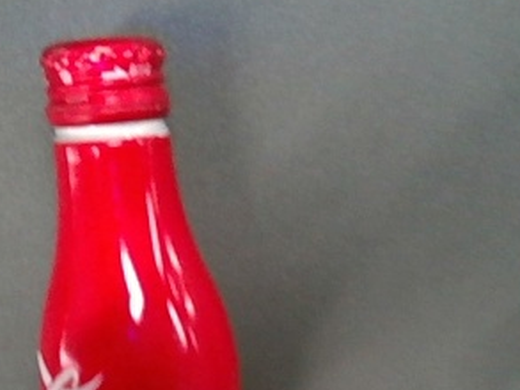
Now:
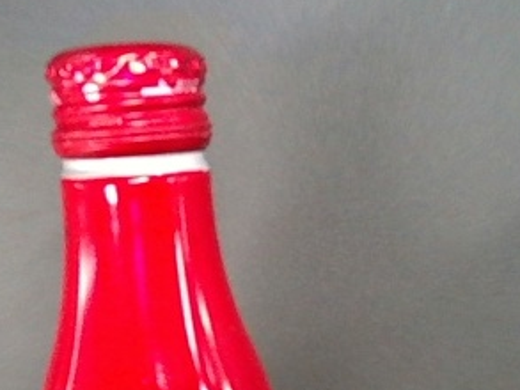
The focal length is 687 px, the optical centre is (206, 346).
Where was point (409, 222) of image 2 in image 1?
[278, 175]
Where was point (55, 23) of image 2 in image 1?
out of view
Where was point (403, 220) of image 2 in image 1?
[273, 174]
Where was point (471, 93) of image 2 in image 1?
[328, 26]
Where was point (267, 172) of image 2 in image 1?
hidden
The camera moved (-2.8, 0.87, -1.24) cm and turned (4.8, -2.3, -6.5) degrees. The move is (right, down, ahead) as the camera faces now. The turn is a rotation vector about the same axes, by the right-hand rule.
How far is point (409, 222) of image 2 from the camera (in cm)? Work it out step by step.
In image 1: (278, 175)
Lens distortion: small
Corrected for the turn = (278, 175) rotated by (-4.8, 2.3, 6.5) degrees = (320, 245)
Disparity in x = 320 - 409 = -89 px
Pixels from centre = 320 - 206 = 114 px
Depth = (focal length · move right - pixels from centre · move ahead) / disparity = (687 · (-2.8) - 114 · (-1.24)) / (-89) = (-1923.6 - (-141.36)) / (-89) = -1782.24 / (-89) = 20.0 cm
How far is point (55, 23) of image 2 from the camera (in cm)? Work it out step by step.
In image 1: out of view, so can't triangulate
Depth ≈ 19.1 cm
